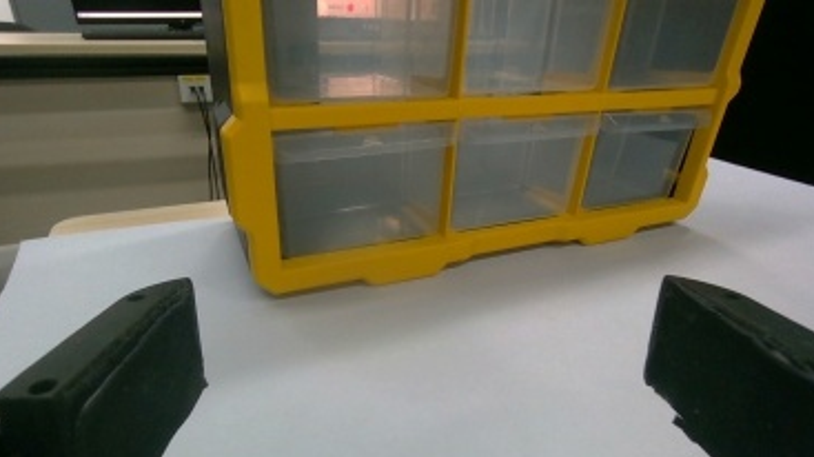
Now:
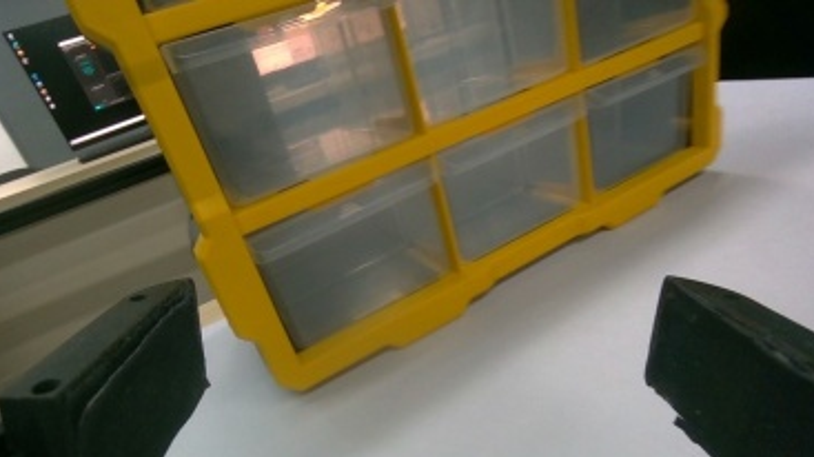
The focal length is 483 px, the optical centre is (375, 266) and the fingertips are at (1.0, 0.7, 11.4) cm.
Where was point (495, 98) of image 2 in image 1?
[526, 91]
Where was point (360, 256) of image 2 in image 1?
[357, 198]
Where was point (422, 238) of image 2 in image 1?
[418, 199]
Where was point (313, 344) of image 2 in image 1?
[298, 256]
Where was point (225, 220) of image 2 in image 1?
[261, 109]
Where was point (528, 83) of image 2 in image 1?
[557, 88]
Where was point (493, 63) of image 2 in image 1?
[529, 69]
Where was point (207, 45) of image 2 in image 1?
out of view
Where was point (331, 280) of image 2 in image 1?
[326, 211]
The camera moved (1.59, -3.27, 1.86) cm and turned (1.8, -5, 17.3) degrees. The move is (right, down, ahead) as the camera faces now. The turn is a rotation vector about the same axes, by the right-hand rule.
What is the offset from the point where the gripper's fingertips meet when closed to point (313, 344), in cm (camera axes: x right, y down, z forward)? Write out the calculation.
Same point in image 1: (298, 256)
Lens distortion: small
Without the rotation = (298, 256) rotated by (-1.8, 5, -17.3) degrees = (343, 288)
Disparity in y = 288 - 344 = -56 px
Pixels from centre = 288 - 266 = 22 px
Depth = (focal length · move down - pixels from centre · move ahead) / disparity = (483 · (-3.27) - 22 · 1.86) / (-56) = (-1579.41 - 40.92) / (-56) = -1620.33 / (-56) = 28.9 cm
Right of the camera = (x - centre x) · depth / focal length = (313 - 375) · 28.9 / 483 = -3.7 cm
Down from the camera = (y - centre y) · depth / focal length = (344 - 266) · 28.9 / 483 = 4.7 cm
From the fingertips = (right, down, depth) - fingertips = (-3.7, 4.7, 28.9) - (1.0, 0.7, 11.4) = (-4.7, 4.0, 17.5) cm
Would closing now pinch that exact spot? no
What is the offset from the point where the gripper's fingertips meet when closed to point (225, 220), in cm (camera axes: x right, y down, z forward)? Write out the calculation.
Same point in image 1: (261, 109)
Lens distortion: small
Without the rotation = (261, 109) rotated by (-1.8, 5, -17.3) degrees = (267, 162)
Disparity in y = 162 - 220 = -58 px
Pixels from centre = 162 - 266 = -104 px
Depth = (focal length · move down - pixels from centre · move ahead) / disparity = (483 · (-3.27) - (-104) · 1.86) / (-58) = (-1579.41 - (-193.44)) / (-58) = -1385.97 / (-58) = 23.9 cm
Right of the camera = (x - centre x) · depth / focal length = (225 - 375) · 23.9 / 483 = -7.4 cm
Down from the camera = (y - centre y) · depth / focal length = (220 - 266) · 23.9 / 483 = -2.3 cm
From the fingertips = (right, down, depth) - fingertips = (-7.4, -2.3, 23.9) - (1.0, 0.7, 11.4) = (-8.4, -3.0, 12.5) cm
Would closing now pinch that exact spot? no
